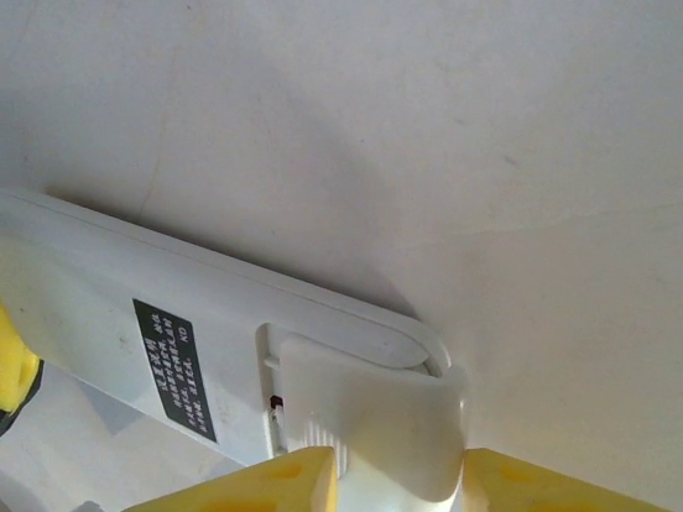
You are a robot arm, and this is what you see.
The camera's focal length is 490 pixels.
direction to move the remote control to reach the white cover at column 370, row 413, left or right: right
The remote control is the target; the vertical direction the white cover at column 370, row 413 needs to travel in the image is up.
